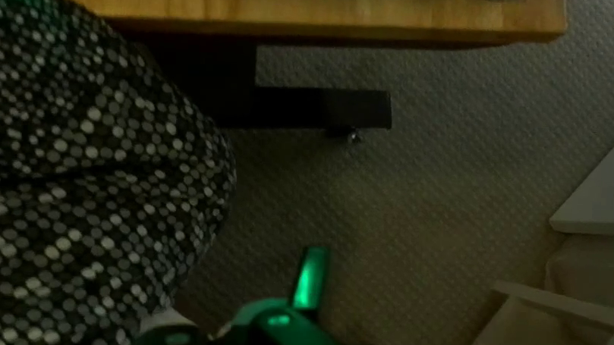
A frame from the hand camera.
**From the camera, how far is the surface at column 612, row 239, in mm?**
about 1100 mm

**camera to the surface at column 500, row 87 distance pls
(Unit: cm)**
about 125.7 cm

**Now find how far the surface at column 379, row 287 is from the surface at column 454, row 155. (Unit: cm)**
about 34.3 cm

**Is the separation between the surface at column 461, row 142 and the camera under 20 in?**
no

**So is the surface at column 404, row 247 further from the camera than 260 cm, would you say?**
no

